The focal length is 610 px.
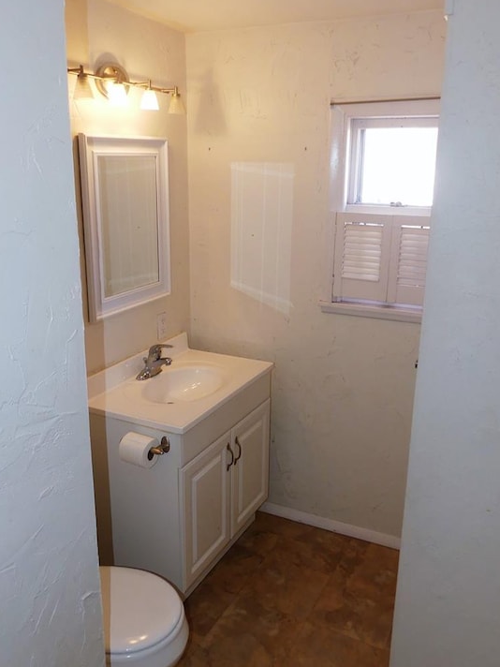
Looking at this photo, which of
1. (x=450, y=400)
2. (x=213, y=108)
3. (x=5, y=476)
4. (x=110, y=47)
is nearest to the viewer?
(x=5, y=476)

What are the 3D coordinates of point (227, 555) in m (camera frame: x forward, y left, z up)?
(2.77, 0.10, -1.01)

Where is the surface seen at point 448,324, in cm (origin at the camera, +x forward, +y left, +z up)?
(161, -52, 2)

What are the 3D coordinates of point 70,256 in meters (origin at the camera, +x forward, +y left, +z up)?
(1.06, 0.32, 0.14)

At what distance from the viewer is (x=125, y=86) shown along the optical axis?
227 centimetres

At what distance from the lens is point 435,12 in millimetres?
2287

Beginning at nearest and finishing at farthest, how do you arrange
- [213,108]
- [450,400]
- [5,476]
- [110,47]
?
[5,476], [450,400], [110,47], [213,108]

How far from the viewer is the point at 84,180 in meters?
2.20

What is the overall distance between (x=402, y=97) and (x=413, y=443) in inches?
55.8

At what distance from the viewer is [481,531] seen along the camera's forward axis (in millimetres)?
1711

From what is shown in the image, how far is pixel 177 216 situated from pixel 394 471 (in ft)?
5.04

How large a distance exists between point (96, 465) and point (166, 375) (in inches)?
19.9

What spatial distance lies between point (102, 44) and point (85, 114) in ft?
0.92

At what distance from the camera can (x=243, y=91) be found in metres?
2.66

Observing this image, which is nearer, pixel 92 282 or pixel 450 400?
pixel 450 400

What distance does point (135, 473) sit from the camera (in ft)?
7.47

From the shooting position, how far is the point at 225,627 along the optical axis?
2.36 metres

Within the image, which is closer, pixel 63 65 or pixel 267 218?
pixel 63 65

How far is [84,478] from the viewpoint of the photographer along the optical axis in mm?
1161

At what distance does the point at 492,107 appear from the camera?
144 cm

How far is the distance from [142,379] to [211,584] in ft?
3.02

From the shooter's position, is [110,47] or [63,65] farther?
[110,47]

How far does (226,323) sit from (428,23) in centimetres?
153
